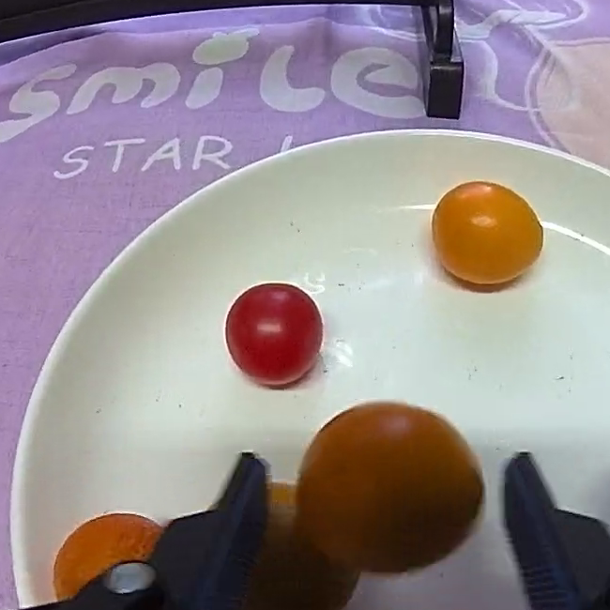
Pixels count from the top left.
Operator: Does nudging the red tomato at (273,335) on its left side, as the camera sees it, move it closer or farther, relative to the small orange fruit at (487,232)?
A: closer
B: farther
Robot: A
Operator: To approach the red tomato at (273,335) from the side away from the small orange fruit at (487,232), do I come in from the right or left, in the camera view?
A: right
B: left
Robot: B
